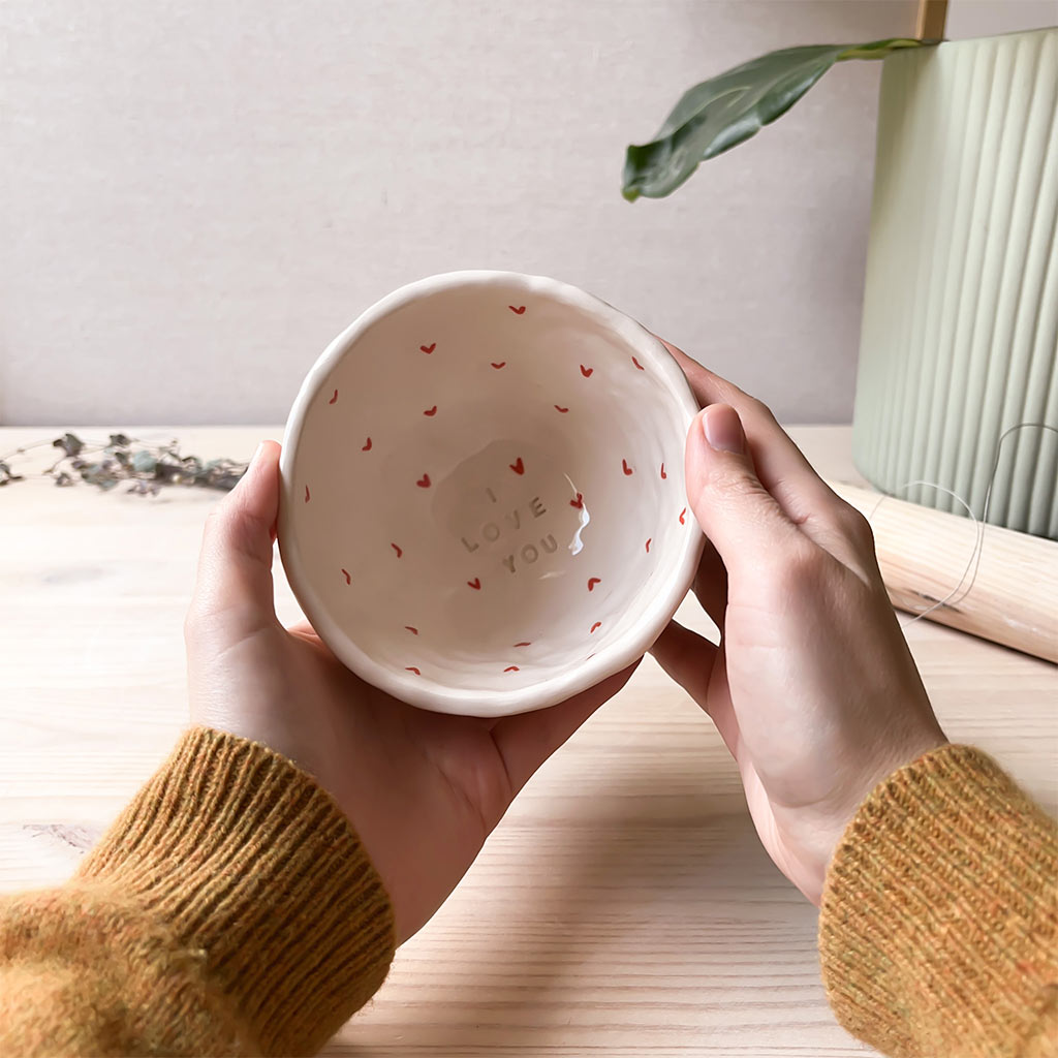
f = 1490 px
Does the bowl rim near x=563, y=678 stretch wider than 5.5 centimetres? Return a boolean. True
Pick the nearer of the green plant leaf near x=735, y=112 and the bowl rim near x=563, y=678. The bowl rim is the nearer one.
